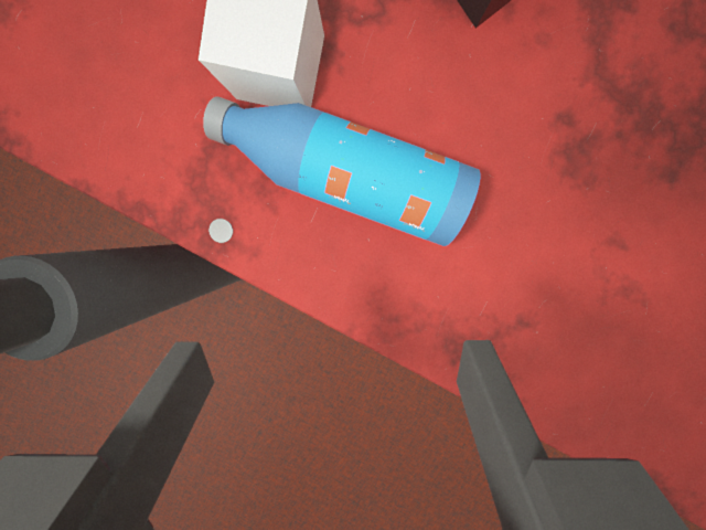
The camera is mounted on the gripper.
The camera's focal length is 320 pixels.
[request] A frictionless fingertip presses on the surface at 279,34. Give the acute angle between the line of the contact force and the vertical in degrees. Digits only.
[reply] 0
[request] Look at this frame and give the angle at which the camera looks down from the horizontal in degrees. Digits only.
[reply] 83
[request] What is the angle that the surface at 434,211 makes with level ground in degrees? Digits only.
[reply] 23
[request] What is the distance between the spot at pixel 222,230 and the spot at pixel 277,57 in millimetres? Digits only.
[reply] 138
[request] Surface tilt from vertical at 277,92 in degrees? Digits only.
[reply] 0
